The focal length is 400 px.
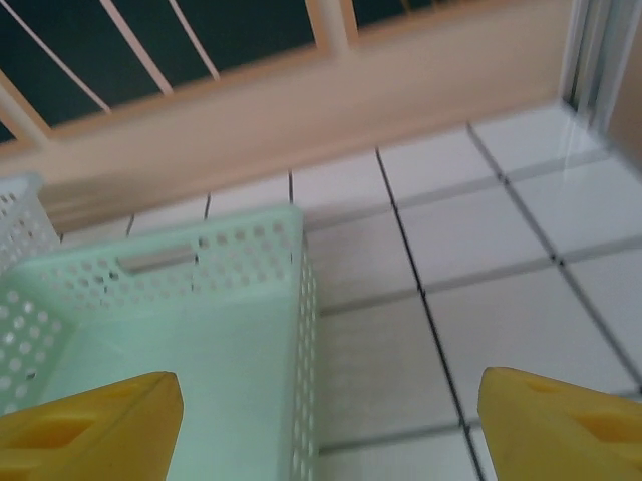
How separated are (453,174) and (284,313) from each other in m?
0.207

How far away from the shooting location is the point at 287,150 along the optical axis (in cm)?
47.1

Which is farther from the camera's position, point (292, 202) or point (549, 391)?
point (292, 202)

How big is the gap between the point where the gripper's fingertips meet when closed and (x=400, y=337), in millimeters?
190

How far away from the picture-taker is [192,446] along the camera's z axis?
0.260 m

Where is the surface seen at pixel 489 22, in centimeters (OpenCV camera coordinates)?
(16.8, -22.2, 39.1)

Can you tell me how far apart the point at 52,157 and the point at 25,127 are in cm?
4.0

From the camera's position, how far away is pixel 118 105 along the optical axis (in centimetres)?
42.3

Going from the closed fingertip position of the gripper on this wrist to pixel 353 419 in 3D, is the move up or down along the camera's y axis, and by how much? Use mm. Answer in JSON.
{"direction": "down", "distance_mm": 74}

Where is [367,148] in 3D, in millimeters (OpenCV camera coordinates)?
(55, -112, 461)

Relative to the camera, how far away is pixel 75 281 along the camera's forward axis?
33.1 centimetres

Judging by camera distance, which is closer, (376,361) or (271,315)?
(376,361)

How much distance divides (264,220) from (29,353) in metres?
0.225

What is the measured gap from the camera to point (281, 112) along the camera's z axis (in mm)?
441

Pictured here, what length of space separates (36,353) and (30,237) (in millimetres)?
98

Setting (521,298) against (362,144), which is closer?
(521,298)

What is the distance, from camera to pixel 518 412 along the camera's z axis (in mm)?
76

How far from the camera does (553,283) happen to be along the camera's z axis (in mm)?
275

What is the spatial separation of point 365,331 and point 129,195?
37.1cm

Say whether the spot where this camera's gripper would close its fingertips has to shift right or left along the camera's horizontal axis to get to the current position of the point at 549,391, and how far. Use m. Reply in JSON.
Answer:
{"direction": "right", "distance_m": 0.042}

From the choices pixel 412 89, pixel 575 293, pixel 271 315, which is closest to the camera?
pixel 575 293

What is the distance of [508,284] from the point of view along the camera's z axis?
28.4 centimetres

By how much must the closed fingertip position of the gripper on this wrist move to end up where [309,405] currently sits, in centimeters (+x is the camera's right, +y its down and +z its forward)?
(-0.9, 6.6, 15.5)

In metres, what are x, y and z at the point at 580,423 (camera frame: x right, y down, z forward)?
(0.044, 0.030, 0.067)

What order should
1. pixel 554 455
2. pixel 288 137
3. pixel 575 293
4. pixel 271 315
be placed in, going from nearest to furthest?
pixel 554 455 → pixel 575 293 → pixel 271 315 → pixel 288 137

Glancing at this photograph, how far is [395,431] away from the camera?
0.233 metres

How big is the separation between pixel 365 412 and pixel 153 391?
0.624ft
